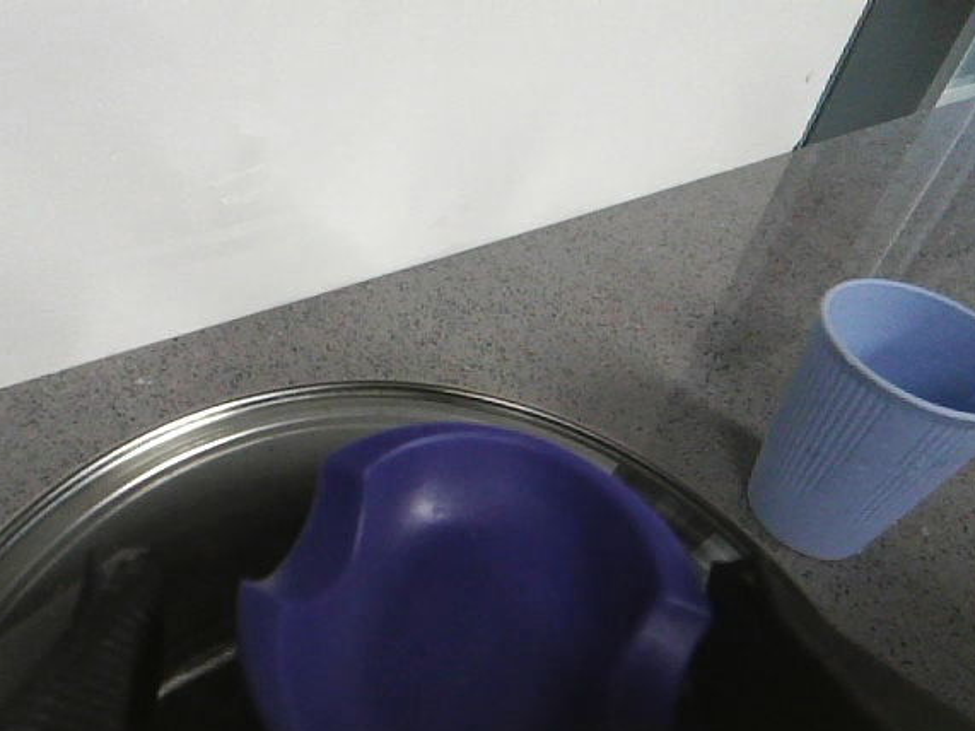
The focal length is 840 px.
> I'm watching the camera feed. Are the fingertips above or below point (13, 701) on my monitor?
The fingertips appear above point (13, 701) in the photo.
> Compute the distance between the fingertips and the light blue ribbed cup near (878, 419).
25.8 centimeters away.
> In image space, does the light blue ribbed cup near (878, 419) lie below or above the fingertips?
In the shot, the light blue ribbed cup near (878, 419) is above the fingertips.
